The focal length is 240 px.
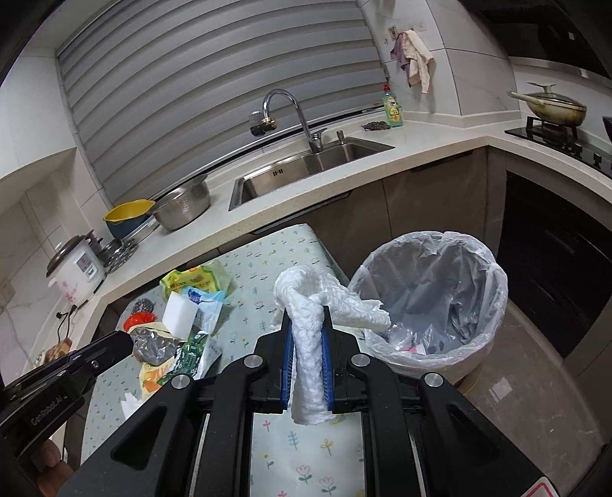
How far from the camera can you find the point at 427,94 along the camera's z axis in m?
0.80

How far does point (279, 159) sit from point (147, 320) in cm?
88.4

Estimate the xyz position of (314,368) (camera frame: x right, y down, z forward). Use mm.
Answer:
(3, 48, 93)

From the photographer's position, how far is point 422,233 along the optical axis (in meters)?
0.40

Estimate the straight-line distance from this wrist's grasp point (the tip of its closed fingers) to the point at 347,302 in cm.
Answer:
2.6

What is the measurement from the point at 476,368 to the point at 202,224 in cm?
86.2

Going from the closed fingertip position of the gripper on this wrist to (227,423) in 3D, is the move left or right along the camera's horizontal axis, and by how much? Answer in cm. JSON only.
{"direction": "left", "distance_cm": 2.3}

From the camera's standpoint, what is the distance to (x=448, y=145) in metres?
0.60

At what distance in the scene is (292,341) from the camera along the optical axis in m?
0.10

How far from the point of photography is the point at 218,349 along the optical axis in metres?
0.35

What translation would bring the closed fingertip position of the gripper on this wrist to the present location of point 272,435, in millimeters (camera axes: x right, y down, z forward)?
(-43, 177, 93)

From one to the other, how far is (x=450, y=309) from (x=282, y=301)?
48.5 centimetres

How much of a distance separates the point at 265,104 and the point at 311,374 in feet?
2.85

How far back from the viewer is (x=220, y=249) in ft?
2.09

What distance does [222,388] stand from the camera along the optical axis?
6.2 cm

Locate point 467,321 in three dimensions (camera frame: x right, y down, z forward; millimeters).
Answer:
(334, 136, 401)

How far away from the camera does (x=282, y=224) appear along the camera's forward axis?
631 millimetres

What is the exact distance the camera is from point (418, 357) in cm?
24.2

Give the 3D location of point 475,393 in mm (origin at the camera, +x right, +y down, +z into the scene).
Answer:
(680, 556, 660)

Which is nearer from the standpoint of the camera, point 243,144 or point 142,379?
point 142,379

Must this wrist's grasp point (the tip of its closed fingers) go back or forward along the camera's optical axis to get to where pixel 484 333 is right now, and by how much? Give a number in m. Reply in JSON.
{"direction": "forward", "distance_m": 0.097}

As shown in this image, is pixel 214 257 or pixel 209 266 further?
pixel 214 257

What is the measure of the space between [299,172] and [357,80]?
2.032ft

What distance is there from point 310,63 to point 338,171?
2.455ft

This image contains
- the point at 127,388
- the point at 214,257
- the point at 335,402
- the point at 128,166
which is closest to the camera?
the point at 335,402

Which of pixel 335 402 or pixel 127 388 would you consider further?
pixel 127 388

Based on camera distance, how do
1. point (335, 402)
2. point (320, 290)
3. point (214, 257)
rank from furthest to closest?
point (214, 257)
point (320, 290)
point (335, 402)
